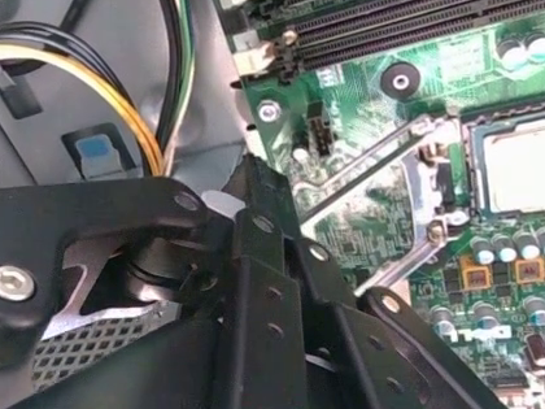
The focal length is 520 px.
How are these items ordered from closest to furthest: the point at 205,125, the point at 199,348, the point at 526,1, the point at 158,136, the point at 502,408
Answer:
the point at 199,348
the point at 502,408
the point at 526,1
the point at 158,136
the point at 205,125

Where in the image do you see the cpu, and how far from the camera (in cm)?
(544, 166), 17.1 cm

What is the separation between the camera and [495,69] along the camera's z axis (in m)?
0.16

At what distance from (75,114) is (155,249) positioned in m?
0.12

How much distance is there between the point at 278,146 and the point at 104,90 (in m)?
0.07

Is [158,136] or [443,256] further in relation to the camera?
[443,256]

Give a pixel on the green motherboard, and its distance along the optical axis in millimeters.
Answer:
[461,60], 163 millimeters

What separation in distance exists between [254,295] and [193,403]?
0.03 m

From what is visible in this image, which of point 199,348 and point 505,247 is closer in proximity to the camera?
point 199,348

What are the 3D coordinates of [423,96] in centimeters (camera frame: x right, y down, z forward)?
(4.8, -3.4, 17.1)

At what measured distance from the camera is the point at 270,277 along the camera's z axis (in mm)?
100

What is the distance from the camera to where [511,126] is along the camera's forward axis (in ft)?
0.55

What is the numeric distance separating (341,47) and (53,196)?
0.332 feet

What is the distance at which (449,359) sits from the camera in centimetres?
11.5

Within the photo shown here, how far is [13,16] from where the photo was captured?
0.591 ft

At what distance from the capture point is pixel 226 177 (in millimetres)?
185

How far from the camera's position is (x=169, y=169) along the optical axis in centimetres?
18.6

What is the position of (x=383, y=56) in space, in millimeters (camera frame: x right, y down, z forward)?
(34, -46, 165)

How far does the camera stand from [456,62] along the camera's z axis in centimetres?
16.3
